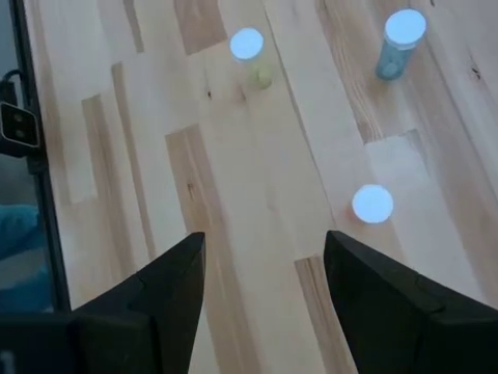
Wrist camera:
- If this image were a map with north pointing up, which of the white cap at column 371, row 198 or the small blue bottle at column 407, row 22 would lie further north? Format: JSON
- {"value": "the small blue bottle"}
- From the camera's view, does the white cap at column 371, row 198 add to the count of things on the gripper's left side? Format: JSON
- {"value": "no"}
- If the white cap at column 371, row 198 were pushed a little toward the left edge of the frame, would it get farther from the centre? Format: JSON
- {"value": "no"}
